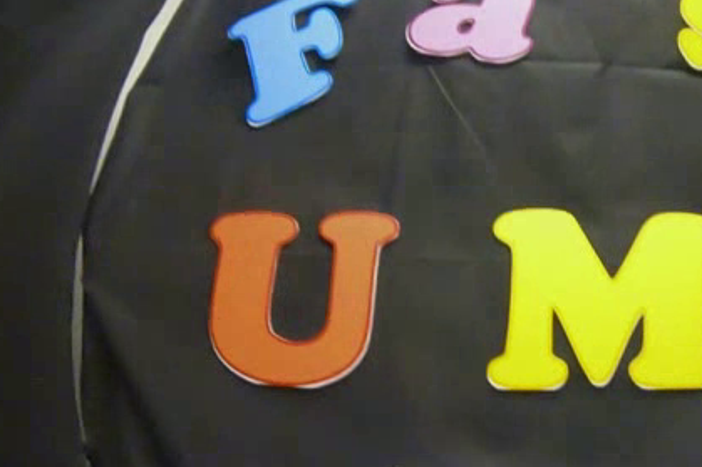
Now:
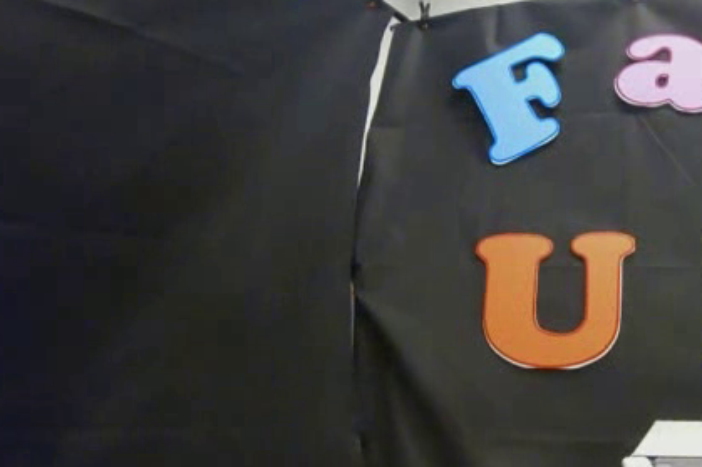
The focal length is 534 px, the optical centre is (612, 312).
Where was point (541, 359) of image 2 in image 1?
[274, 373]
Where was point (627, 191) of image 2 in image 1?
[398, 160]
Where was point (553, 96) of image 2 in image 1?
[334, 45]
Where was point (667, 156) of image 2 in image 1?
[456, 117]
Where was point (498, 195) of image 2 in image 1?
[251, 164]
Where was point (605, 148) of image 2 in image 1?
[383, 107]
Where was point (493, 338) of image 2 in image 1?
[220, 344]
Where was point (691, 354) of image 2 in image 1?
[463, 374]
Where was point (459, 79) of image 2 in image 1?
[236, 28]
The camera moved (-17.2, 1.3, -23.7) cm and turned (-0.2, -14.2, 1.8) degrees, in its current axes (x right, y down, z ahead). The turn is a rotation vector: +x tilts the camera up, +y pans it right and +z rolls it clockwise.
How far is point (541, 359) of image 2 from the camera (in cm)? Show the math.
Same point in image 1: (274, 373)
Lens distortion: too large to triangulate
Estimated depth ≈ 95.3 cm
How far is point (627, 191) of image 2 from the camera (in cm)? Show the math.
Same point in image 1: (398, 160)
Lens distortion: too large to triangulate
Estimated depth ≈ 100.9 cm
